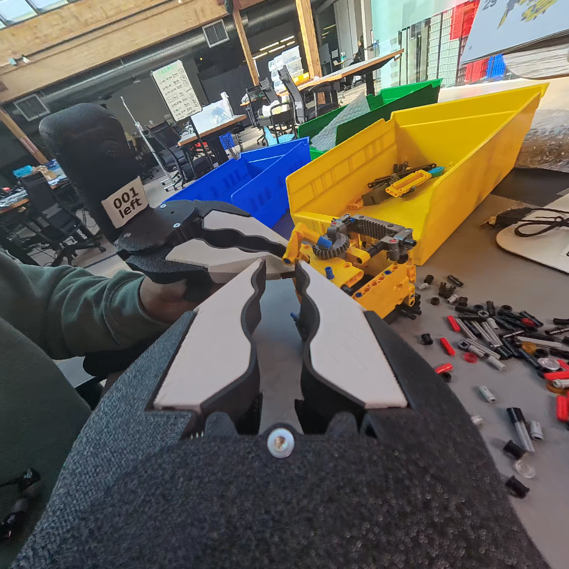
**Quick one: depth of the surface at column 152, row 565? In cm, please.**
3.7 centimeters.

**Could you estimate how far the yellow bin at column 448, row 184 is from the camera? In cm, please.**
22.6 centimeters.

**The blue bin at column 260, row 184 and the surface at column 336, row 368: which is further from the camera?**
The blue bin at column 260, row 184.

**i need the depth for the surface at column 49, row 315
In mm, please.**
286 millimeters.

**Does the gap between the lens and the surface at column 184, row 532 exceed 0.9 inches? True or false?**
True.

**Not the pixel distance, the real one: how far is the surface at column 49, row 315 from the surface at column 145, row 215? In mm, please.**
194 millimeters.

